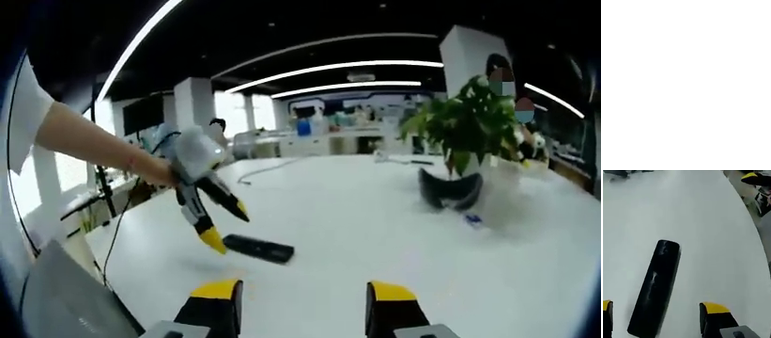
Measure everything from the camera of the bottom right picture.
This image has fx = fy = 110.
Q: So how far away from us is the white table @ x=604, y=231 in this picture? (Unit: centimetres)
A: The white table @ x=604, y=231 sits about 18.2 centimetres away.
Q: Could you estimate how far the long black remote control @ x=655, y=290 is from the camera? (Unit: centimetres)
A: Maybe 14.1 centimetres.
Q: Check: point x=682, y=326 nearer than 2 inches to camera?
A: no
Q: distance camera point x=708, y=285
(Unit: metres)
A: It's 0.174 metres away.
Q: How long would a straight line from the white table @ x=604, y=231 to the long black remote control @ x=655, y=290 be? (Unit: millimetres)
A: My estimate is 161 millimetres.
